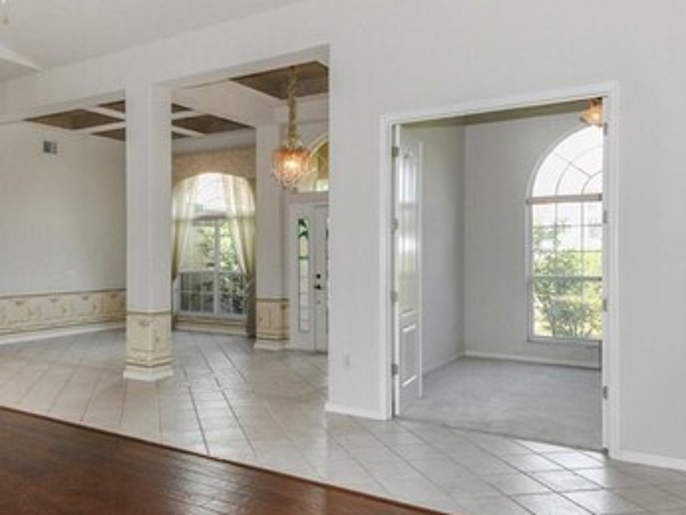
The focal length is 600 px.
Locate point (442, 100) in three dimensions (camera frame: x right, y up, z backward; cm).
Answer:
(68, 113, -447)

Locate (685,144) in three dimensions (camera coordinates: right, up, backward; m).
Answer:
(1.98, 0.67, -3.89)

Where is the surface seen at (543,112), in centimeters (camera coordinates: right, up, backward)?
(221, 165, -722)

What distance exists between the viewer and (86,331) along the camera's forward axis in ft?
30.6

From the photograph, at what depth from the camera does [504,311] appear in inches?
304

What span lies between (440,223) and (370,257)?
8.25ft

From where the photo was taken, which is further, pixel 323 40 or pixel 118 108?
pixel 118 108

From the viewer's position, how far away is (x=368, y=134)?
475 cm

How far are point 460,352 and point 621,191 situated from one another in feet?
13.4

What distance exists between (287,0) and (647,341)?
3.63m

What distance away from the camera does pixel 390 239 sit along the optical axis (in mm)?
4732

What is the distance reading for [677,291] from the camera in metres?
3.93

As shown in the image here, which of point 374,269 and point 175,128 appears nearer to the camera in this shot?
point 374,269

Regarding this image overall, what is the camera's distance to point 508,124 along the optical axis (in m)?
7.65

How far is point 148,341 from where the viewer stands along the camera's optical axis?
5882 mm

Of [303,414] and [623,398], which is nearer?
[623,398]

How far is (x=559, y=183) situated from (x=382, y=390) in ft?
13.2

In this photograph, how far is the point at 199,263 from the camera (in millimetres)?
10063

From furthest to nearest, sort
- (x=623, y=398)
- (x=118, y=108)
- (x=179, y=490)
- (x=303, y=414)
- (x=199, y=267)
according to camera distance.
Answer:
(x=199, y=267) → (x=118, y=108) → (x=303, y=414) → (x=623, y=398) → (x=179, y=490)

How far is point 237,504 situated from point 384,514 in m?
0.75

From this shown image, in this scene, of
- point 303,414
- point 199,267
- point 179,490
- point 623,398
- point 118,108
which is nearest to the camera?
point 179,490

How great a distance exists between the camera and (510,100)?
4285 millimetres

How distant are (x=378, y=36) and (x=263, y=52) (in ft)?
3.46
